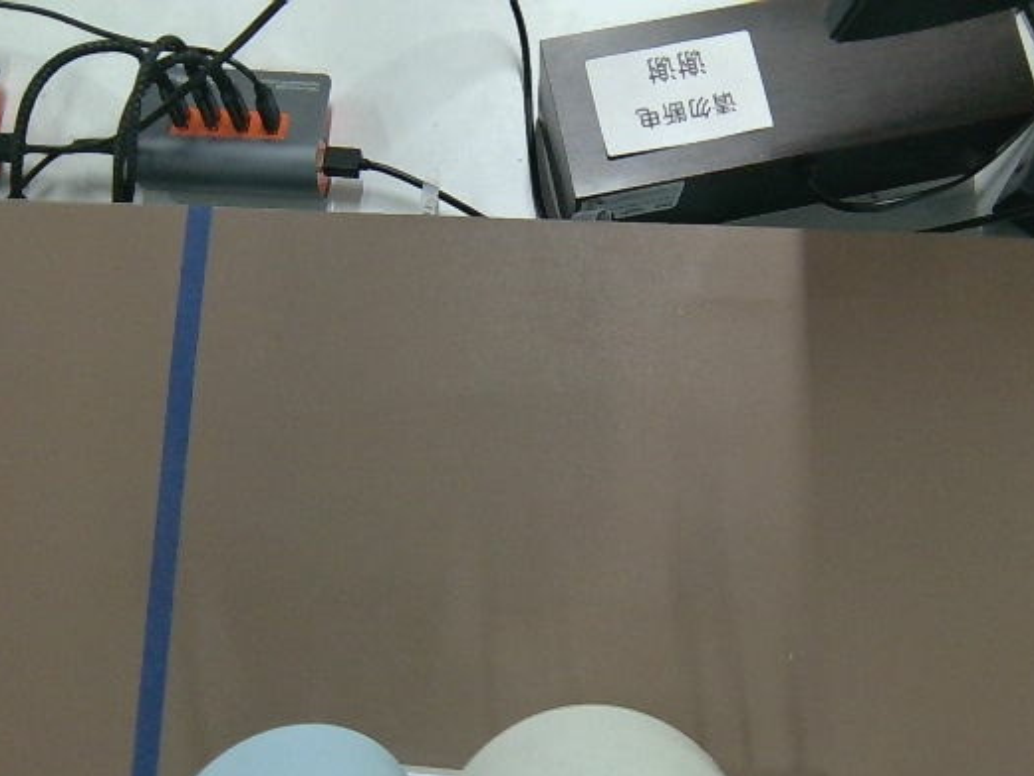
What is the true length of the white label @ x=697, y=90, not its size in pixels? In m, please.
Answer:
0.080 m.
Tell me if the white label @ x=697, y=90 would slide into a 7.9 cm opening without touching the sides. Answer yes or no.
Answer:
Yes.
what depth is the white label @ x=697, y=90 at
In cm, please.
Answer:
43.0 cm.
